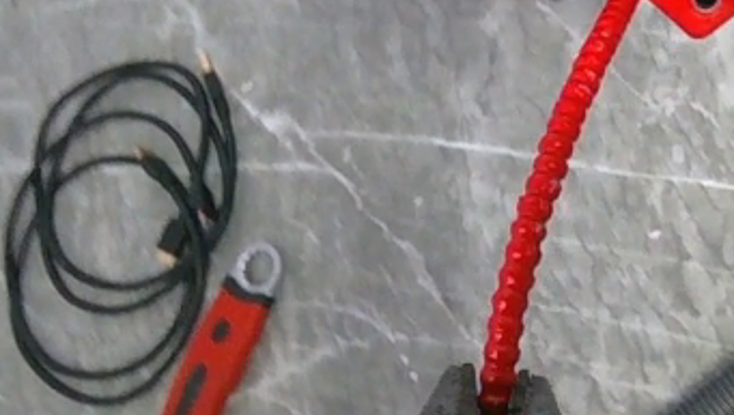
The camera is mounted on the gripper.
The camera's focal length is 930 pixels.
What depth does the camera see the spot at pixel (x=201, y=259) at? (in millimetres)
Approximately 556 millimetres
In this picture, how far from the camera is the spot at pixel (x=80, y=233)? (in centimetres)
Approximately 62.2 centimetres
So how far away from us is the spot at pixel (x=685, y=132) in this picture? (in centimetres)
Approximately 44.4 centimetres
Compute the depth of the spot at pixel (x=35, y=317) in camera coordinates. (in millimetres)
Approximately 624 millimetres
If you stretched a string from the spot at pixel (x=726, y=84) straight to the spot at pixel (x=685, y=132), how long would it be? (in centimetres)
Approximately 3.1 centimetres
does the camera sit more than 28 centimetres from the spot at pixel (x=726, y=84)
Yep
